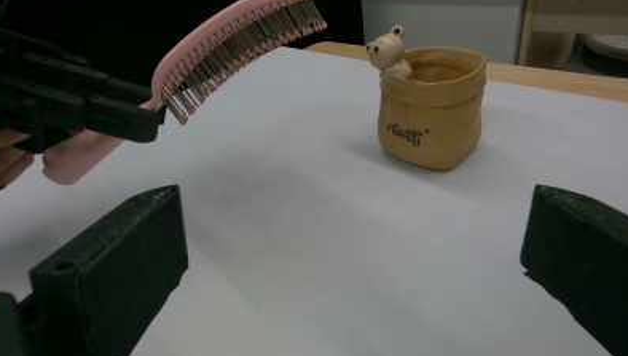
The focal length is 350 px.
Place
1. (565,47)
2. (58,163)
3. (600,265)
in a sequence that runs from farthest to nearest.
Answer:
(565,47), (58,163), (600,265)

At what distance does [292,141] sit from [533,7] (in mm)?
1237

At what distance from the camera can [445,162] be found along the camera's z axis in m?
0.267

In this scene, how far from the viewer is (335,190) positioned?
0.937 ft

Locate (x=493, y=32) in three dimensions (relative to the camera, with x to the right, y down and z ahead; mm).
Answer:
(678, -548, 1279)

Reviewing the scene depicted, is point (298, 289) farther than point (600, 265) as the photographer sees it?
Yes

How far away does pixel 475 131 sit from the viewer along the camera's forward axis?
0.880 ft

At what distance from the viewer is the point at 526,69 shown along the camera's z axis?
43.1 cm

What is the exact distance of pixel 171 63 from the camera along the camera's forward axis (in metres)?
0.217

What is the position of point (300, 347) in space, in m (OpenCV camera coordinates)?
(-0.007, 0.091, 0.188)

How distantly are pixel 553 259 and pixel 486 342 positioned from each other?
0.110 meters

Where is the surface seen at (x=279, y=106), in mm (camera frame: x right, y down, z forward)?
(-43, -92, 442)

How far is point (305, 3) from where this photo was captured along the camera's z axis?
215 millimetres

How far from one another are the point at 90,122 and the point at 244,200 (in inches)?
5.00

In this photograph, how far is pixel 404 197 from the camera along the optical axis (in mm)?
263

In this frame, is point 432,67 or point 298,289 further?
point 432,67

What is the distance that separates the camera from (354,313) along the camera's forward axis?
0.197 meters

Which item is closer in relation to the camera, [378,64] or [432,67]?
[378,64]

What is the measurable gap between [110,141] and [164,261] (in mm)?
204

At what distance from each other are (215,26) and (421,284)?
0.198 meters

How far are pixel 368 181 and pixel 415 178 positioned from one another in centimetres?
3.7

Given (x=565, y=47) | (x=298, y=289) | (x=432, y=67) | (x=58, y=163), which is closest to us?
(x=298, y=289)

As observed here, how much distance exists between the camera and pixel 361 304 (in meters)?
0.201
